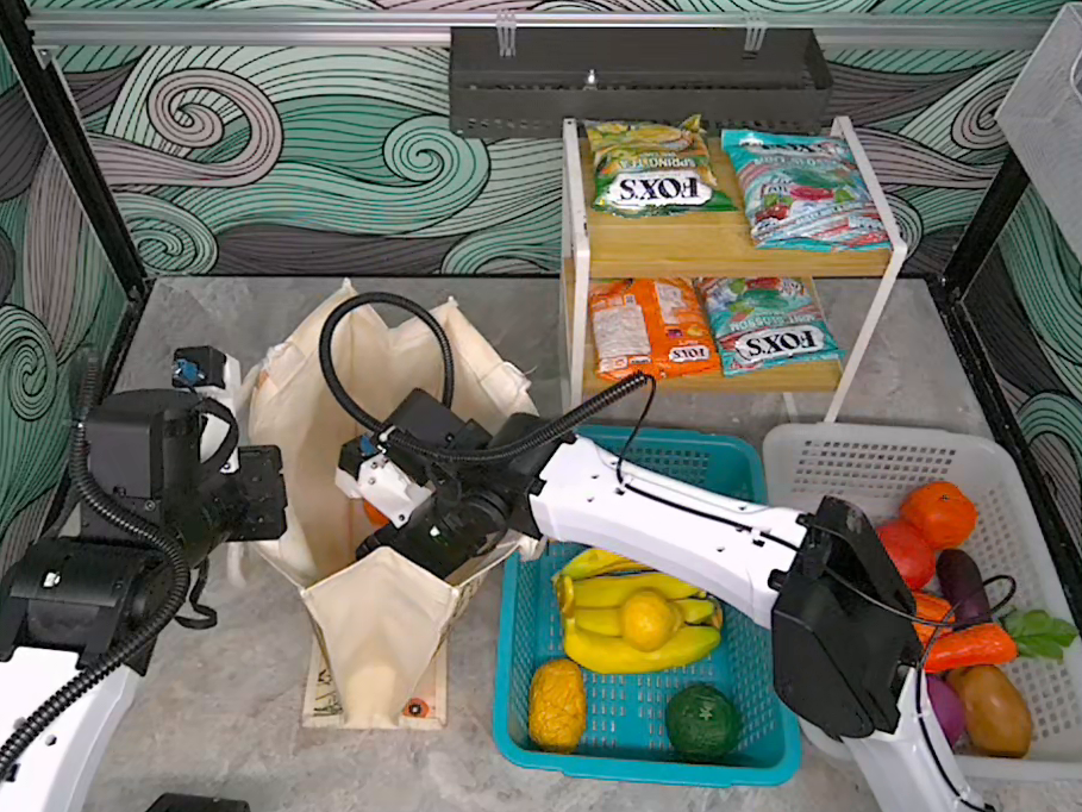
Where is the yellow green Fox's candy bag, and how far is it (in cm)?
(633, 168), 81.7 cm
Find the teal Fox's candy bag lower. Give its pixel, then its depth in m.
(758, 323), 0.930 m
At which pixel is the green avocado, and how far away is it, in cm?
(702, 723), 79.2 cm
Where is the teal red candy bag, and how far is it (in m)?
(808, 194), 0.790 m
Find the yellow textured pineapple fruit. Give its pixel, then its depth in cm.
(557, 698), 81.2 cm
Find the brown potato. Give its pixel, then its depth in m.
(996, 714), 0.798 m
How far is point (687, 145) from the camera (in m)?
0.837
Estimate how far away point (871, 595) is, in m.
0.551
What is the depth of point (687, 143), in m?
0.838
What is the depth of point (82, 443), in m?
0.514
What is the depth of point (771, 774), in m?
0.728
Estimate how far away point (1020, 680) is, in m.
0.833
